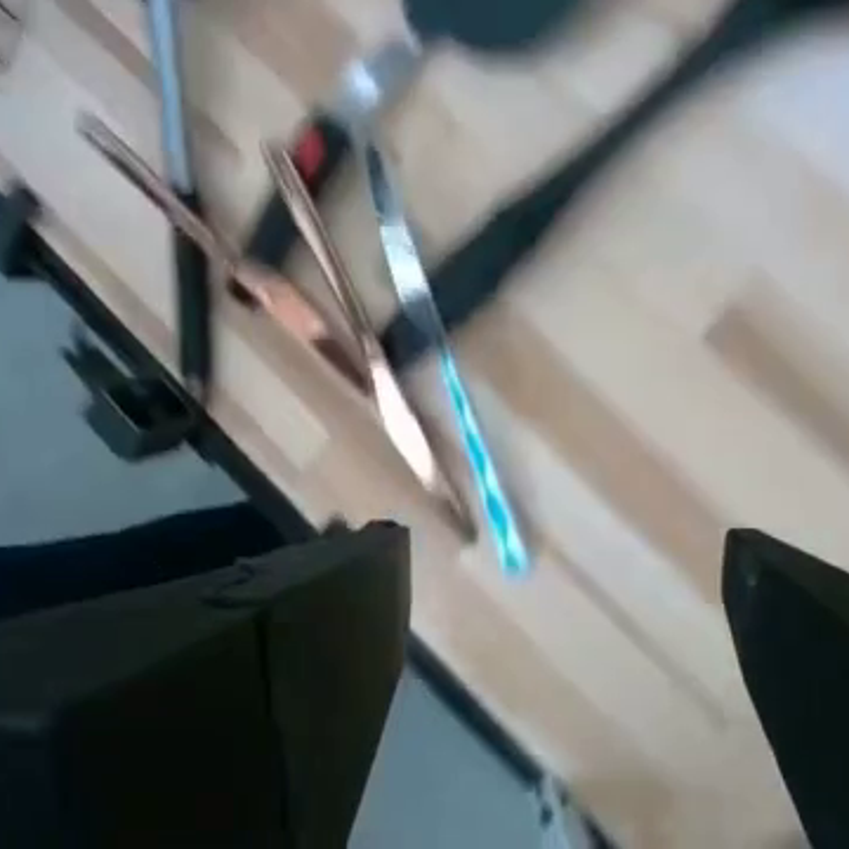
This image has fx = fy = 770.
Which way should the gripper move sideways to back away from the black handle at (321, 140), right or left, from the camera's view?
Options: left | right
right
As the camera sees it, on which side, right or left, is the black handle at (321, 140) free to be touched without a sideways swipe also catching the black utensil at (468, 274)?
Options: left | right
left
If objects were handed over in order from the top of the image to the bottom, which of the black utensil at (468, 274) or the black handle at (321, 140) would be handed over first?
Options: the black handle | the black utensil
the black handle
